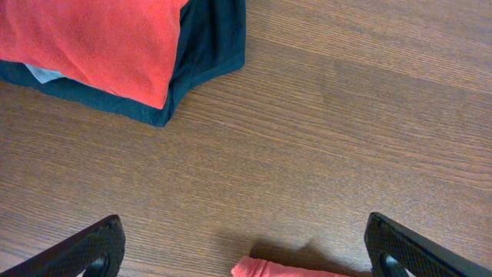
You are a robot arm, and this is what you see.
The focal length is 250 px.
the navy garment at (x=212, y=35) height off gripper centerline, wrist view: Up 5.6 cm.
Tool tip up/down in camera frame to the red garment at (x=103, y=41): Up.
the navy garment at (x=212, y=35) forward distance from tips along the approach axis: 20.2 cm.
distance from camera to the red garment at (x=103, y=41): 16.0 cm.
the navy garment at (x=212, y=35) left/right from fingers: Left 3.5 cm.
the red garment at (x=103, y=41) left/right from fingers: Left 9.2 cm.
